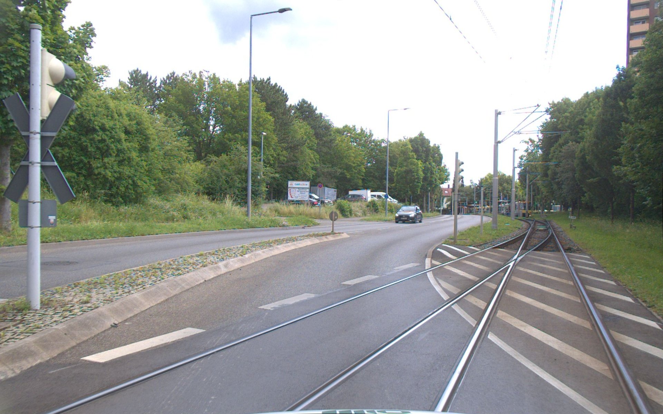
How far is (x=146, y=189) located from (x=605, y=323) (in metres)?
24.6

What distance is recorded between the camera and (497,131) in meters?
34.5

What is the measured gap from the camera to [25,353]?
4.85 meters

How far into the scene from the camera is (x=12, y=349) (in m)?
4.80

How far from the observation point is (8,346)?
193 inches

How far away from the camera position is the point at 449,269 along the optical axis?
1350 cm

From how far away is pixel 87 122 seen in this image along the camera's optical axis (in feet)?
81.2

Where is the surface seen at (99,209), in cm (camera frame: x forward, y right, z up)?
(2478, -1056, -26)

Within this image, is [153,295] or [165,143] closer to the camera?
[153,295]

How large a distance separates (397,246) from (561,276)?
8520mm

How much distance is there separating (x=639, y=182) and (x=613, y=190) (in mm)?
28811

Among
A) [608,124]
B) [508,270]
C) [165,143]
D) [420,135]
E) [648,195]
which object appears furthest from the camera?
[420,135]

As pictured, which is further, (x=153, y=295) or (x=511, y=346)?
(x=153, y=295)

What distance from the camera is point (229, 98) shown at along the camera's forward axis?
62332 mm

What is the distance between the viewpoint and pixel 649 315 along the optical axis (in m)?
8.19

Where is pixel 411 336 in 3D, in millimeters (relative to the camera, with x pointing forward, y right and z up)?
(6526, 877, -1487)

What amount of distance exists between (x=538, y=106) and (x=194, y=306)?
29.8m

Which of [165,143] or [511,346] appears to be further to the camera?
[165,143]

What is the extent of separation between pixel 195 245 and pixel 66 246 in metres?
3.99

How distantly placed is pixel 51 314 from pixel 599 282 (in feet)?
34.1

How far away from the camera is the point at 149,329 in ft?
20.9

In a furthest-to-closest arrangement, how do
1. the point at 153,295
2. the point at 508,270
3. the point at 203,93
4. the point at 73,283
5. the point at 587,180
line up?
the point at 203,93 → the point at 587,180 → the point at 508,270 → the point at 73,283 → the point at 153,295

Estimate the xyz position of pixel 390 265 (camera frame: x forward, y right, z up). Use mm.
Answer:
(14091, 1353, -1483)
